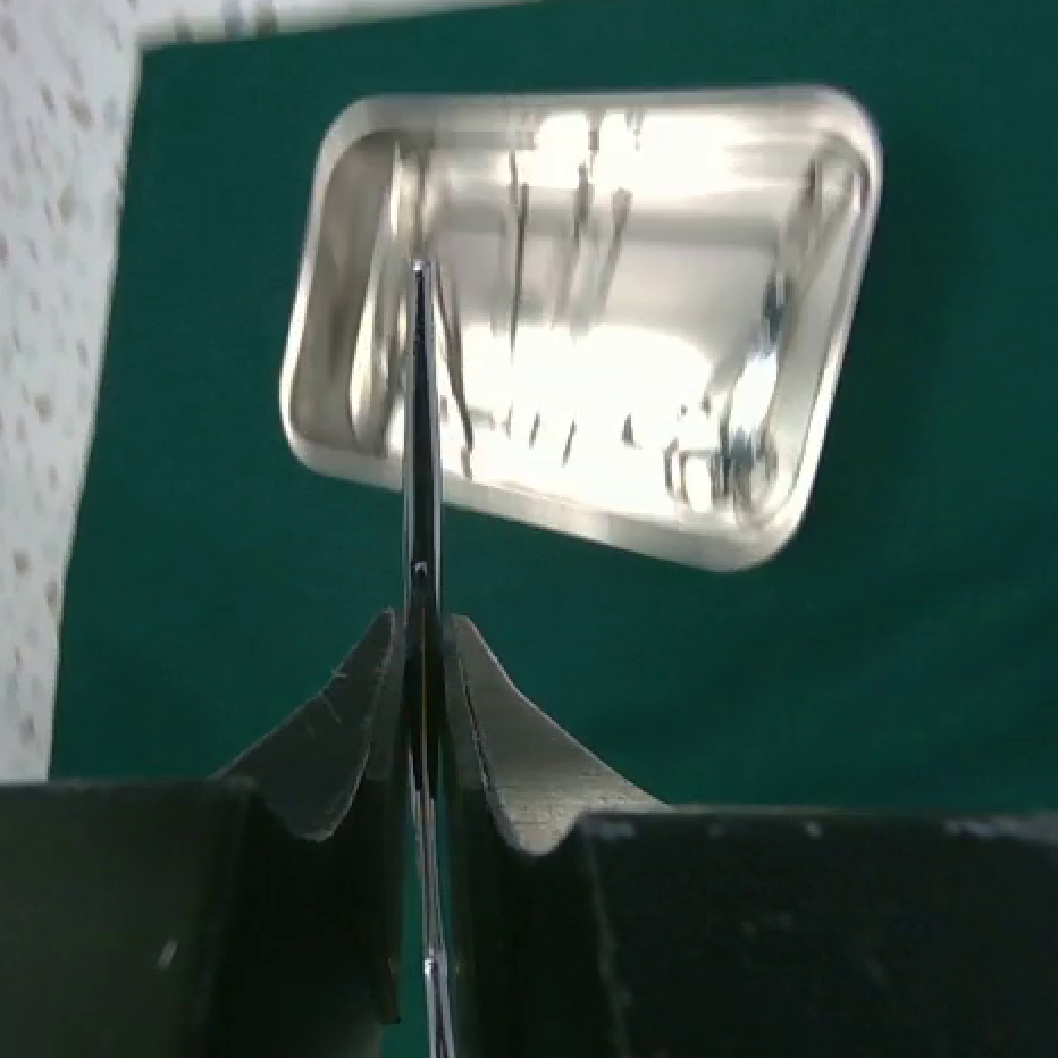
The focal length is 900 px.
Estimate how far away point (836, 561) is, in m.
0.333
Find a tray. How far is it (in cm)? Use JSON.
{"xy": [337, 423], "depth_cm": 44.4}
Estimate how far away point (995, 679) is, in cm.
30.4
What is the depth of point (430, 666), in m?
0.124
